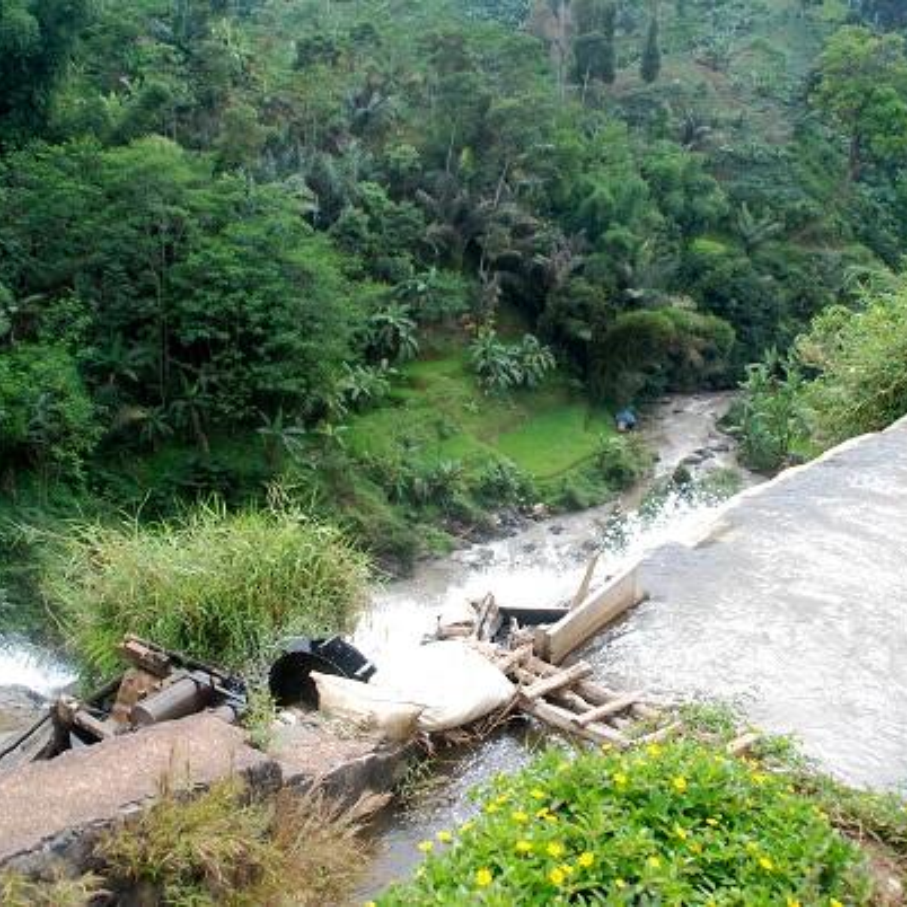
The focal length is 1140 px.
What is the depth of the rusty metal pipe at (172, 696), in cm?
469.1
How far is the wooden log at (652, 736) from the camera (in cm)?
443.2
